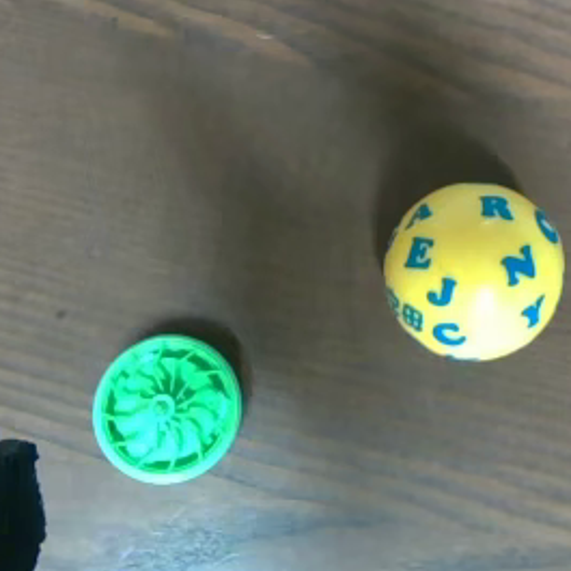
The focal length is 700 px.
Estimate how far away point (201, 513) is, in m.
0.265
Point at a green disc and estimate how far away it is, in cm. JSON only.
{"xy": [166, 406], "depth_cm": 24.8}
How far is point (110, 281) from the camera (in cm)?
28.2
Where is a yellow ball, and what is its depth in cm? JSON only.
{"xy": [472, 257], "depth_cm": 23.2}
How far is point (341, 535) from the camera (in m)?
0.268
